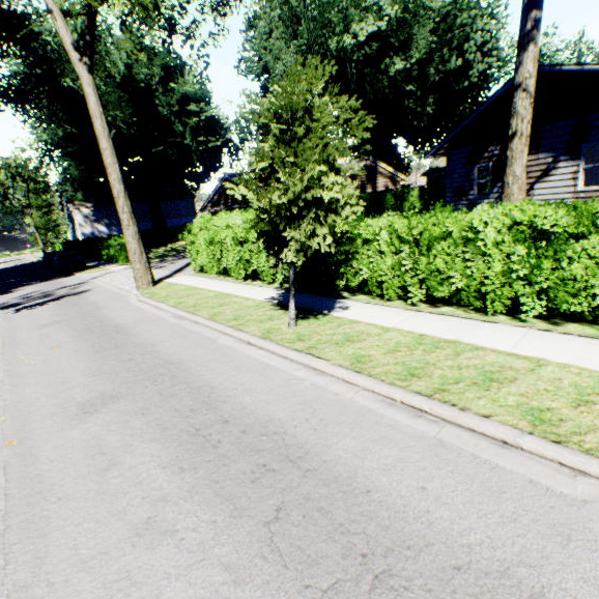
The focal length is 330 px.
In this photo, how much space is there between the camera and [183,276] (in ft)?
57.7

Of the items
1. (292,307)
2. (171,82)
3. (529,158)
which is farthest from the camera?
(171,82)

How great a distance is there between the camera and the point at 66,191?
180ft

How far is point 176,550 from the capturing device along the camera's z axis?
9.77 feet

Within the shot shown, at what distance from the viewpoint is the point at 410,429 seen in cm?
411

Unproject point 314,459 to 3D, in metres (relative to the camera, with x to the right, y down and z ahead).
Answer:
(0.18, 1.88, 3.84)

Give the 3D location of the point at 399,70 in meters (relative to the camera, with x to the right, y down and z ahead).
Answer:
(7.74, -17.63, 26.01)

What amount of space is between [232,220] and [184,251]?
1715 cm

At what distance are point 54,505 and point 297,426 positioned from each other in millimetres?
2904

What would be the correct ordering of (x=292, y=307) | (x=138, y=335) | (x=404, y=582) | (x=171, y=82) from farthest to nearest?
(x=171, y=82) → (x=138, y=335) → (x=292, y=307) → (x=404, y=582)

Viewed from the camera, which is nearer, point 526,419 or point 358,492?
point 358,492

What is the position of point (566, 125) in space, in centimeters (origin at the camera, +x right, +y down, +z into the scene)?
(984, -638, 1231)

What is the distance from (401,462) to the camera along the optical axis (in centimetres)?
362

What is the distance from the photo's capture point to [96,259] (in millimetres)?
36754

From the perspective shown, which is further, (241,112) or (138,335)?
(138,335)

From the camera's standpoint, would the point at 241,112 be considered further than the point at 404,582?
Yes

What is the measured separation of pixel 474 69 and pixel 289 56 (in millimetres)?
16183

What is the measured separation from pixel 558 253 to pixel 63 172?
56.5 meters

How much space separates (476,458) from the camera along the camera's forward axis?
3541mm

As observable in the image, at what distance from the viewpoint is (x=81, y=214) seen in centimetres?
5365

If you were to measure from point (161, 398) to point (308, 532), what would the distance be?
3.69 metres

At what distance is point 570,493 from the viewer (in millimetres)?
3004

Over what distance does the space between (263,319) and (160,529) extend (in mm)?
5790
